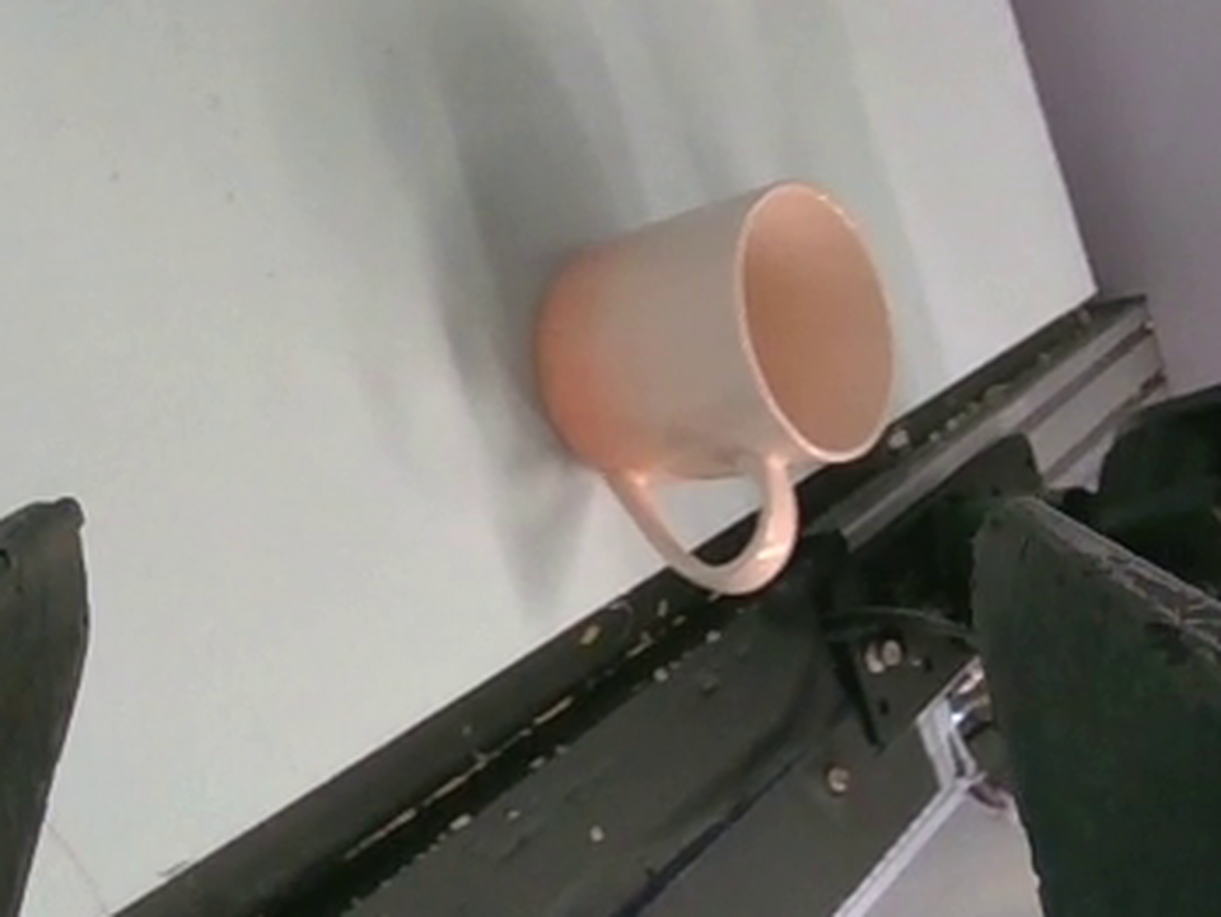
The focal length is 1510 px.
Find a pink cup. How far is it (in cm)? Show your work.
Pixel: (711, 348)
Endpoints: (671, 218), (786, 563)
Apparent size = √((786 − 671)² + (563 − 218)²) = 364 px
Physical size ≈ 11.1 cm
Distance from the camera = focal length × physical size / apparent size = 1510 × 11.1 / 364 = 46.0 cm
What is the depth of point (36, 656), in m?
0.133
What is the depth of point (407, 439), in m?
0.450
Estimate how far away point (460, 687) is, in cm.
44.8
